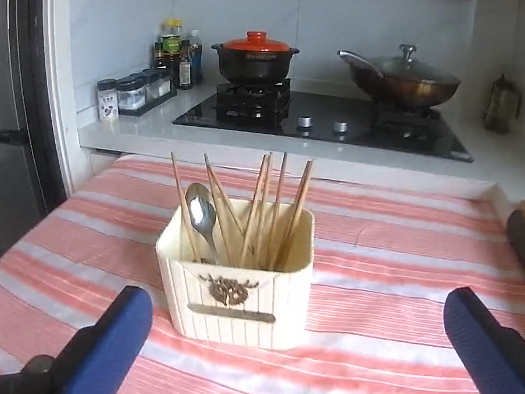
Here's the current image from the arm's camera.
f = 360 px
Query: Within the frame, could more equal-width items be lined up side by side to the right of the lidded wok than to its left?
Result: no
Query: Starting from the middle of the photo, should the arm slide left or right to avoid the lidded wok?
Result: left
